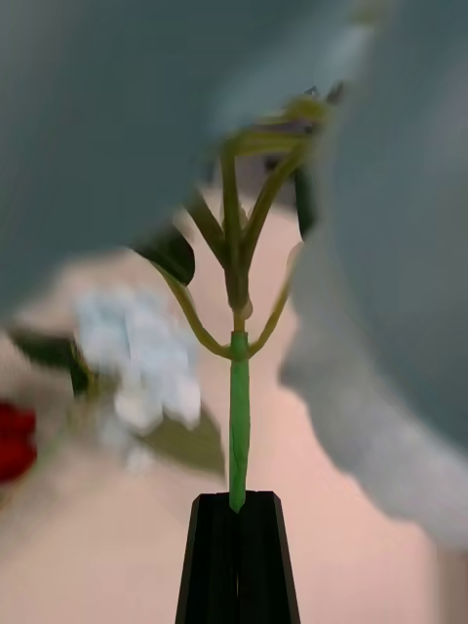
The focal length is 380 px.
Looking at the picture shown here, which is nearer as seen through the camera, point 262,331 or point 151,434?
point 151,434

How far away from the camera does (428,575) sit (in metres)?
0.309

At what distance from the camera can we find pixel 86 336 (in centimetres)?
25.5

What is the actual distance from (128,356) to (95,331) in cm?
2.8

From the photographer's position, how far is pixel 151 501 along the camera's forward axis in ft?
1.028

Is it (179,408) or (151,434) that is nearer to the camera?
(179,408)

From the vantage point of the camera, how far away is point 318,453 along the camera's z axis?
1.138 feet

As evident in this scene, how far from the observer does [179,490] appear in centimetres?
32.0

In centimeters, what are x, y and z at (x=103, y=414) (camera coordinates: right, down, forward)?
(-11.2, 9.1, 34.2)

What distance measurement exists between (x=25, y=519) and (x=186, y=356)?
184mm

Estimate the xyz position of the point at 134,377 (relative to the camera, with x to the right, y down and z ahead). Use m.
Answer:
(-0.063, 0.043, 0.253)

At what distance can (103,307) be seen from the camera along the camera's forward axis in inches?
10.34

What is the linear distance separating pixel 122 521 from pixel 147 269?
24.6cm

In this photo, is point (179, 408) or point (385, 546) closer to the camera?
point (179, 408)

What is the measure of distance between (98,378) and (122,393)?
3.0 cm

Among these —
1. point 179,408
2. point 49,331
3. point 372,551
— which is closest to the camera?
point 179,408

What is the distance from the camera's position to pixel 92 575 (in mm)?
285

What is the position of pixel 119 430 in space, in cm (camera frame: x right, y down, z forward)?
(-9.7, 10.4, 33.8)

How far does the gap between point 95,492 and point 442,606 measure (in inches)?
11.44

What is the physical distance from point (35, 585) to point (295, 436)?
0.766ft

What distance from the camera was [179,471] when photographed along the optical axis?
32.7cm

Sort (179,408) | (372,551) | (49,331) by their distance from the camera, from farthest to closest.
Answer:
(49,331)
(372,551)
(179,408)

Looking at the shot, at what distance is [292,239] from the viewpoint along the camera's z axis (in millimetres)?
468
